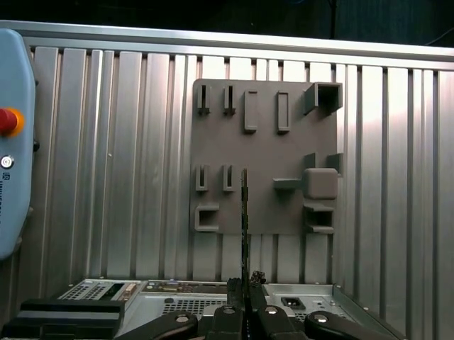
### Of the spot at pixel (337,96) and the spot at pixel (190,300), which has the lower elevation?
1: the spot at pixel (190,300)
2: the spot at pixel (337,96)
2

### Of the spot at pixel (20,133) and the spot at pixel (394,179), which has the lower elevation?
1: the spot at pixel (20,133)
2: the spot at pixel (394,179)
2

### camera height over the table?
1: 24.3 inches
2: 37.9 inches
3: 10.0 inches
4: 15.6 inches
4

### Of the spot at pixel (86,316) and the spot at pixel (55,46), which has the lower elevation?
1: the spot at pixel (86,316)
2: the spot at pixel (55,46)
2

